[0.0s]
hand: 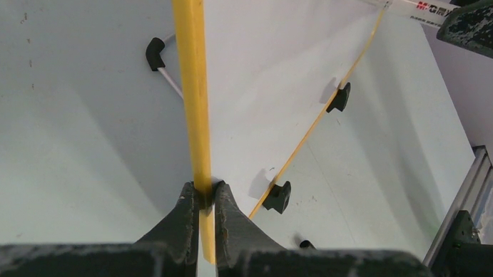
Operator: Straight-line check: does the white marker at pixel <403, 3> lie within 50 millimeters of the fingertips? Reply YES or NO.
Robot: NO
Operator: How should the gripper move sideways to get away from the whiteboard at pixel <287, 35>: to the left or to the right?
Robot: left
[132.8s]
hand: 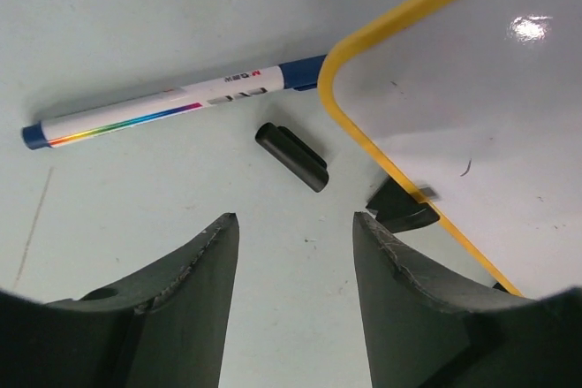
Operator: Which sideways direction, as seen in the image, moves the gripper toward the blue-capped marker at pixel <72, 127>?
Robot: left
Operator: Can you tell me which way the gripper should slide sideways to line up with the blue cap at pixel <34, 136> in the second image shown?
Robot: left
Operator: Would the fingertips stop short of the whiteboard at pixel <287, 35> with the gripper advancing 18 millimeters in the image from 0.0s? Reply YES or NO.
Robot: YES
